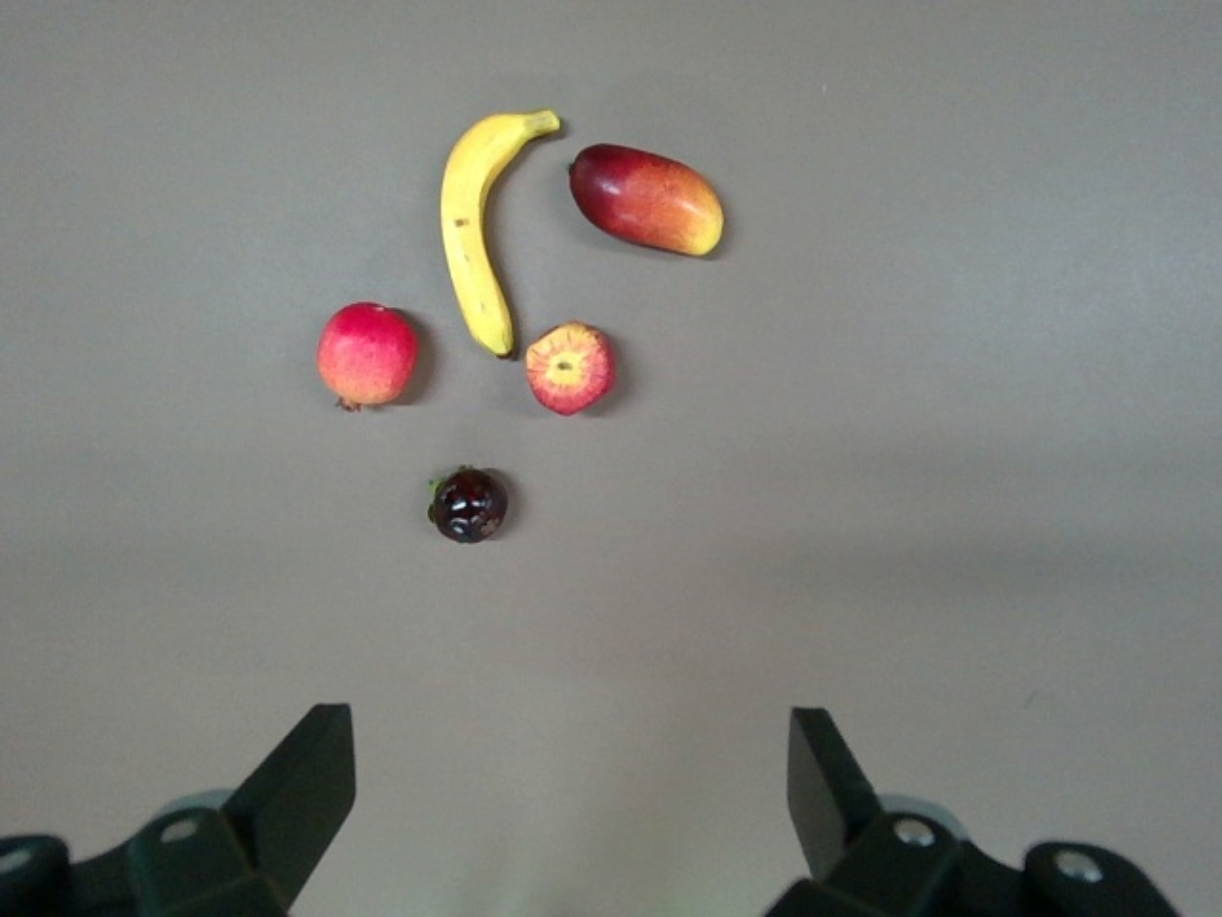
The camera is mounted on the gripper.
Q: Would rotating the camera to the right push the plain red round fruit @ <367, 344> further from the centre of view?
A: Yes
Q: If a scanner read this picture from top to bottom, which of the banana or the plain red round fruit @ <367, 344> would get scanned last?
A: The plain red round fruit
